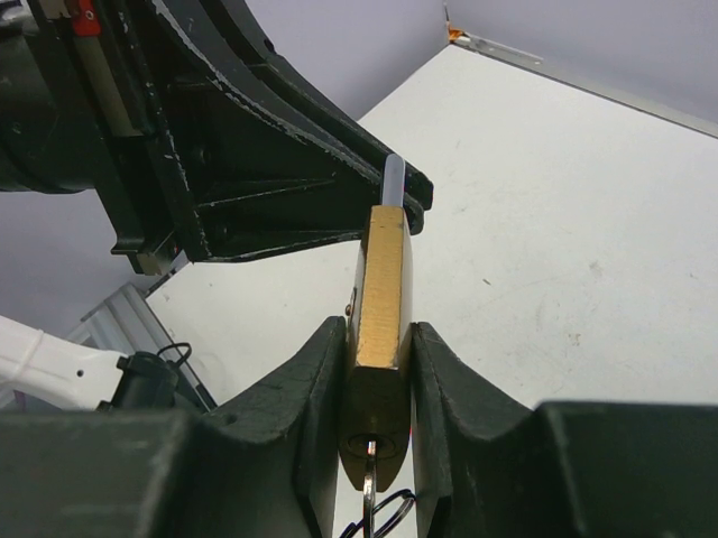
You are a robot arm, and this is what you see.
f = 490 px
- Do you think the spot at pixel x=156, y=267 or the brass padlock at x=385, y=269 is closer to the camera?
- the brass padlock at x=385, y=269
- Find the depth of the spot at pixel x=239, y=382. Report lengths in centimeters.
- approximately 63.7 cm
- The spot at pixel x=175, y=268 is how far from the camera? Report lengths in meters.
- approximately 0.799 m
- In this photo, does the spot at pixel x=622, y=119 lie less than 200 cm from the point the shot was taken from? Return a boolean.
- true
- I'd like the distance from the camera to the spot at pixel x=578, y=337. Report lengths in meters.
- approximately 0.530 m
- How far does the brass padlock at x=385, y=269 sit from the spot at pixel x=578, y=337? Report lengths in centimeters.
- approximately 48.8 cm
